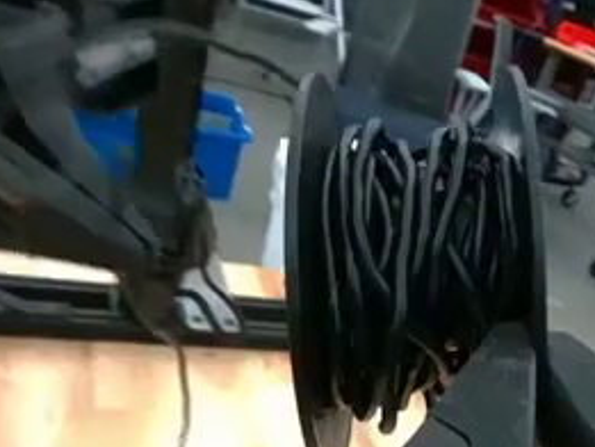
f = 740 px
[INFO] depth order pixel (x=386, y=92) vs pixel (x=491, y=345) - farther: pixel (x=386, y=92)
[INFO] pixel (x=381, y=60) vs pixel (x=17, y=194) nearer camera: pixel (x=17, y=194)
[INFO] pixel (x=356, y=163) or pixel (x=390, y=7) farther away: pixel (x=390, y=7)
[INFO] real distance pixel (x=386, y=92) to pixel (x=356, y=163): 3098 mm
